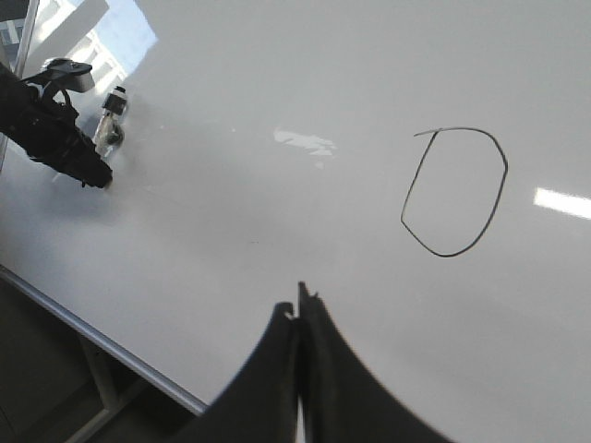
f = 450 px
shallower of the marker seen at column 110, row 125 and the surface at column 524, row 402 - the surface at column 524, row 402
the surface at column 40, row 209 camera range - 698 millimetres
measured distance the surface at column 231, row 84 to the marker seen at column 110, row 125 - 184 millimetres
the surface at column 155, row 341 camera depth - 566 millimetres
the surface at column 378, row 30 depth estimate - 441 millimetres
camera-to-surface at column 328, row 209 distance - 453 millimetres
